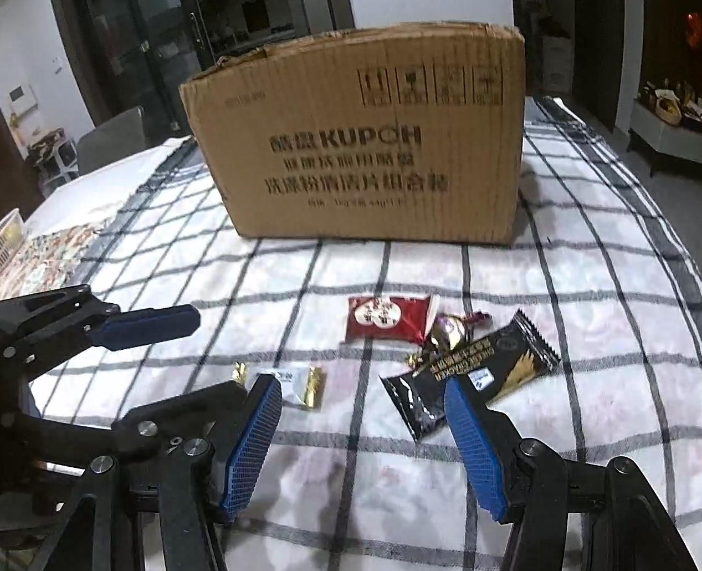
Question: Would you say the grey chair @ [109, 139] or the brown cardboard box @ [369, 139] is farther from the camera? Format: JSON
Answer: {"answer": "grey chair"}

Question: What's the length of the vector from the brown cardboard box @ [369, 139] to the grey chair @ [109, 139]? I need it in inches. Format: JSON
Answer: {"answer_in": 36.0}

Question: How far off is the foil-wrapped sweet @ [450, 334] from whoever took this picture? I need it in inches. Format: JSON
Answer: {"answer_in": 7.2}

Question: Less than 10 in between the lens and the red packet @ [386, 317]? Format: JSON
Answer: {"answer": true}

